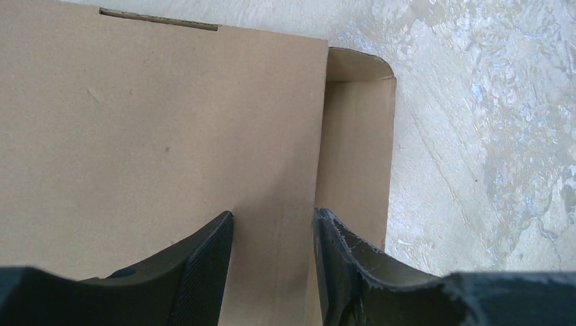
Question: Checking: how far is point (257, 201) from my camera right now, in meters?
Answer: 0.146 meters.

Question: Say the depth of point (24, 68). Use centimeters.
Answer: 13.6 centimeters.

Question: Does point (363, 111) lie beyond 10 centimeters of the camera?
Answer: Yes.

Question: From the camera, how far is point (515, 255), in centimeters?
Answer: 22.8 centimeters.

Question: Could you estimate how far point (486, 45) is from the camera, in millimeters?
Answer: 237 millimeters.

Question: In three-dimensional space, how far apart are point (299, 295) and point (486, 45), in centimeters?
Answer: 24.4 centimeters.

